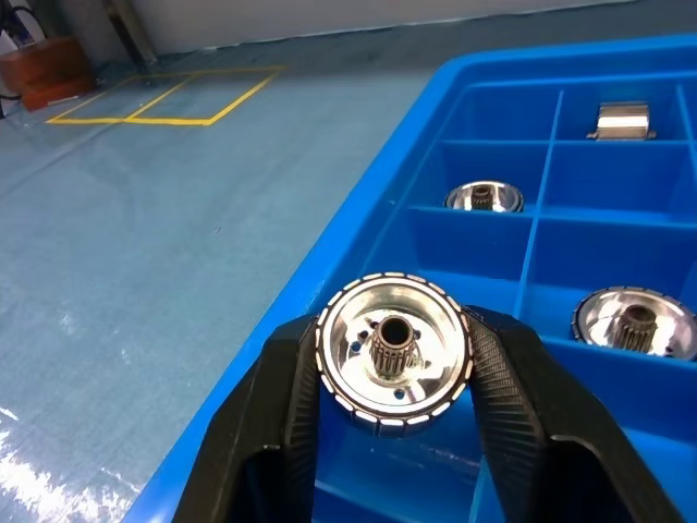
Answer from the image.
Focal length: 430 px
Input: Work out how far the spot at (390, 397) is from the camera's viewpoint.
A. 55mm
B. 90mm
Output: B
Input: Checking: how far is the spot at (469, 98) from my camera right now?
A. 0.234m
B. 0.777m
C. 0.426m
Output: A
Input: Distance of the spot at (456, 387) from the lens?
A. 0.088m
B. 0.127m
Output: A
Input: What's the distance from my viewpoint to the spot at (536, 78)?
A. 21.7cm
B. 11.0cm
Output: A
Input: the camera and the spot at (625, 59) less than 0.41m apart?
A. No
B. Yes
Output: B
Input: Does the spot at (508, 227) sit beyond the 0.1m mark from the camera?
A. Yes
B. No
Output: A
